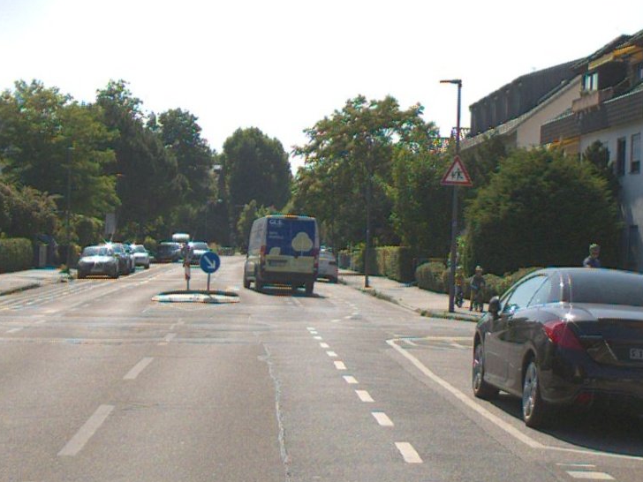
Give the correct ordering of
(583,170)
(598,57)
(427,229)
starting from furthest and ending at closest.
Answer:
(427,229) > (598,57) > (583,170)

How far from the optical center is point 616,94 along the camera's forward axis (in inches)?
1950

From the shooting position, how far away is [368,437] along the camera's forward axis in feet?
37.6

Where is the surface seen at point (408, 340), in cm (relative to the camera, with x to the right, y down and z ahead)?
(147, 161, 2423)

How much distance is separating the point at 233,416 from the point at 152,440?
67.8 inches

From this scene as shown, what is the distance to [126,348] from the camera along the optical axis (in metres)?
20.8

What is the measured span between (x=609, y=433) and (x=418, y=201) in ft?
175

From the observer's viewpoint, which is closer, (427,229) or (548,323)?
(548,323)

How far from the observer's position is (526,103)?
6903 centimetres

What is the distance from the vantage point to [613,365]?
40.1 ft

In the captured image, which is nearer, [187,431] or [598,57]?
[187,431]

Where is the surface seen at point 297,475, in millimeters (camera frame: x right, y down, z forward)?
(-163, 1488, 9467)

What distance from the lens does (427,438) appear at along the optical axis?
11.5m

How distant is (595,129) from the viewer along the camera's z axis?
50.8 meters

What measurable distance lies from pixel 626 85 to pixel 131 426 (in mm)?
43920

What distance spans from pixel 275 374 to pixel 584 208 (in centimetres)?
2910

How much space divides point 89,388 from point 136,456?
471 centimetres

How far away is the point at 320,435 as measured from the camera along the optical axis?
1135cm

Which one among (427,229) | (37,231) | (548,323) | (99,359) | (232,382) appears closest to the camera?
(548,323)

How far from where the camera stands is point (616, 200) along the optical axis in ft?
159

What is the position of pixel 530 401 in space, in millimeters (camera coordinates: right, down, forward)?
(1868, 1372, 12869)

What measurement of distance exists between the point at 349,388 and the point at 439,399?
1144mm

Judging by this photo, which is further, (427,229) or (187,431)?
(427,229)
